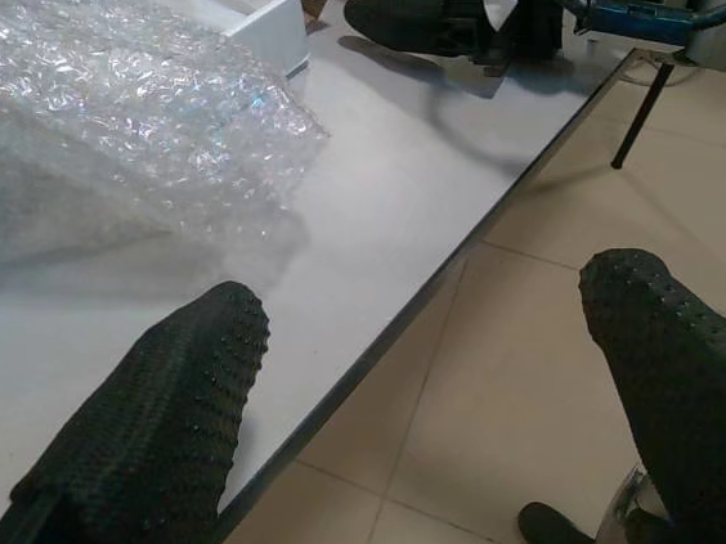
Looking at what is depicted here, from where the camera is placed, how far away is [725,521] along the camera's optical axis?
2.33 inches

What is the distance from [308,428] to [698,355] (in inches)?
4.21

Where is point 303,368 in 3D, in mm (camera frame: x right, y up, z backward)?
(-17, -28, -153)

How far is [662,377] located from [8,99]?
0.455 ft

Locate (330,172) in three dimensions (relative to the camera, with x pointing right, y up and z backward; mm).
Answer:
(-12, 38, -204)

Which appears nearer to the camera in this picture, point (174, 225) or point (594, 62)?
point (174, 225)

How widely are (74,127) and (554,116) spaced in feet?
0.62

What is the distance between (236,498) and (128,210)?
79mm

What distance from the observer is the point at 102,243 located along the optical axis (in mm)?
173

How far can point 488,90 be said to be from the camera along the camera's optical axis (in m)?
0.24

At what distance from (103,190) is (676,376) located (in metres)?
0.13

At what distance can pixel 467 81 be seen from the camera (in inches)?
9.47

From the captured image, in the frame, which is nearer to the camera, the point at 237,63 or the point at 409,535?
the point at 237,63

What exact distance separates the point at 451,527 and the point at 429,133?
2.415ft

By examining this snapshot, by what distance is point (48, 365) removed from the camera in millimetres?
152

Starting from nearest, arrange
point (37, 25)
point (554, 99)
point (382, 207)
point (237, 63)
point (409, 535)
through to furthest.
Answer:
point (37, 25), point (237, 63), point (382, 207), point (554, 99), point (409, 535)

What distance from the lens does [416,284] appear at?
17.3cm

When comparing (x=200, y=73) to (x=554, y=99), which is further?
(x=554, y=99)

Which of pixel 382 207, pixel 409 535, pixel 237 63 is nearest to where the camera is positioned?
pixel 237 63

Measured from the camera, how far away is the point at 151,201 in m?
0.14

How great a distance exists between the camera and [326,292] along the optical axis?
17.0 centimetres

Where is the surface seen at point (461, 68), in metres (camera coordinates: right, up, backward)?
(0.048, 0.097, -0.246)

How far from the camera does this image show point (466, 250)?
19.2 cm
